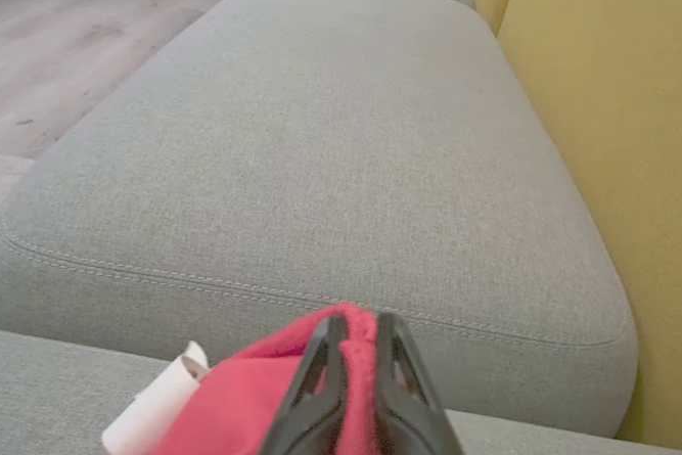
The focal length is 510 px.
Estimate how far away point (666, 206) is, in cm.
46.3
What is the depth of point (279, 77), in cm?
58.3
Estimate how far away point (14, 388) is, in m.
0.24
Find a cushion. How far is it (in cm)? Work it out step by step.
Location: (315, 167)
Endpoints: (67, 133), (593, 224)
Size in the image = √((593 − 67)² + (224 − 133)²) = 534 px
Actual size ≈ 51.0 cm
Distance = focal length × actual size / size in the image = 510 × 51.0 / 534 = 48.7 cm
